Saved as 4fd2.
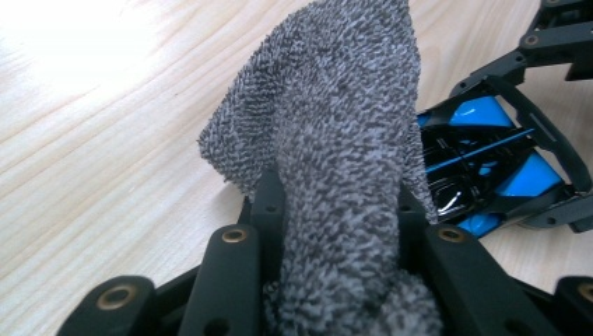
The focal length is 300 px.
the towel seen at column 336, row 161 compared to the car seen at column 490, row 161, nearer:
The towel
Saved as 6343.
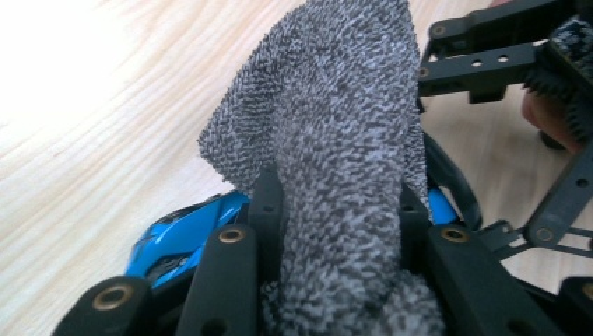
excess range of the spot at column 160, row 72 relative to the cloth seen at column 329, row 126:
0.109 m
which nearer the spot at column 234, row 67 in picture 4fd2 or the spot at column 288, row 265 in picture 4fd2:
The spot at column 288, row 265 in picture 4fd2
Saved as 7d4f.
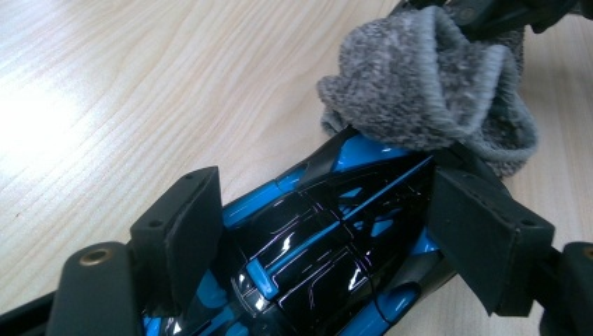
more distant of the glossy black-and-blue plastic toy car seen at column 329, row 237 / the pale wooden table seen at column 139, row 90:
The pale wooden table
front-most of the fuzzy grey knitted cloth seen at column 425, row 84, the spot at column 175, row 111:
The fuzzy grey knitted cloth seen at column 425, row 84
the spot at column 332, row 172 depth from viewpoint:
0.098 m
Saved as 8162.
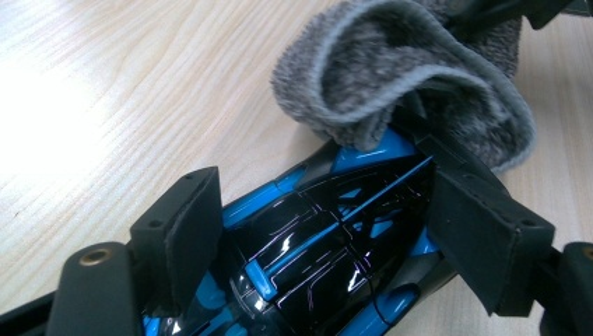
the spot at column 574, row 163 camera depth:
0.157 m
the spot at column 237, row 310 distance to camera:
0.084 m
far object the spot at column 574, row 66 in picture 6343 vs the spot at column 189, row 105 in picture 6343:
The spot at column 189, row 105 in picture 6343
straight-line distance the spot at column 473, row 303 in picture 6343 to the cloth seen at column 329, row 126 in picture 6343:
0.045 m
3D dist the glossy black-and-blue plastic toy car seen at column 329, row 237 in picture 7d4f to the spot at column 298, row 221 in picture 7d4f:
0.011 m
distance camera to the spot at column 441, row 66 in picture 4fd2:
0.202 m
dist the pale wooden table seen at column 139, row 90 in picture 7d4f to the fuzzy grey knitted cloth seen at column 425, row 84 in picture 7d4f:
0.157 m
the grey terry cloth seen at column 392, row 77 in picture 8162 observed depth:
0.099 m
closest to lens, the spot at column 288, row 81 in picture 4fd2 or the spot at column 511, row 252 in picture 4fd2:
The spot at column 288, row 81 in picture 4fd2
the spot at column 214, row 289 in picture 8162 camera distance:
0.080 m
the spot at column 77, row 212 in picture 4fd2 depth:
0.129 m
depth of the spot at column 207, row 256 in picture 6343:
0.064 m
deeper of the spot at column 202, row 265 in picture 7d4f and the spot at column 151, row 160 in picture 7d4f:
The spot at column 151, row 160 in picture 7d4f
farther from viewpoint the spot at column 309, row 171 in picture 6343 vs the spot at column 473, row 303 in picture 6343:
The spot at column 309, row 171 in picture 6343
